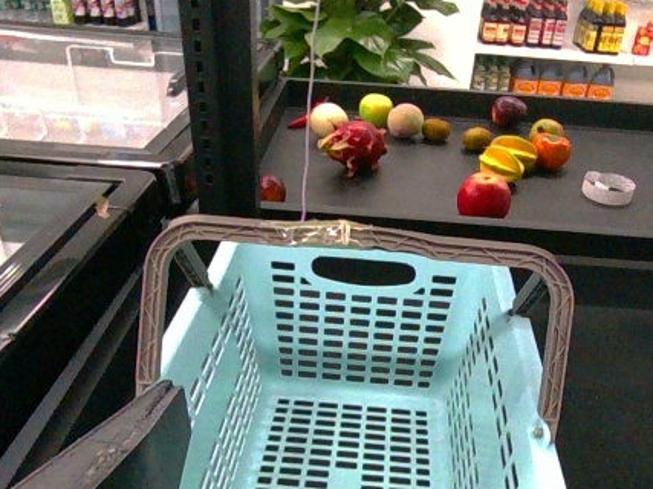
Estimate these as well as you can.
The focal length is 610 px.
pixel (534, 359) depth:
465 millimeters.
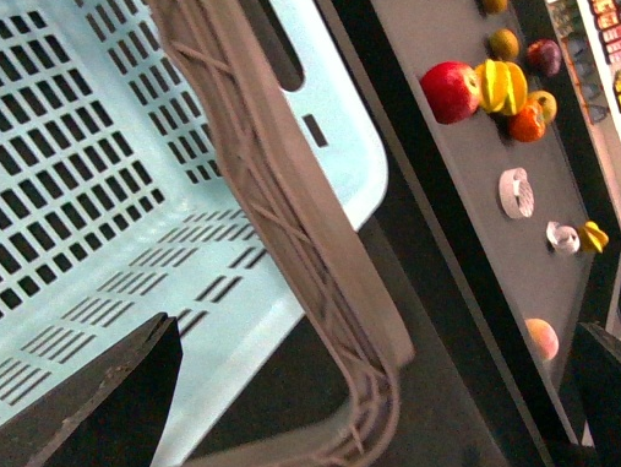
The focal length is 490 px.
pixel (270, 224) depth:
114 millimeters.
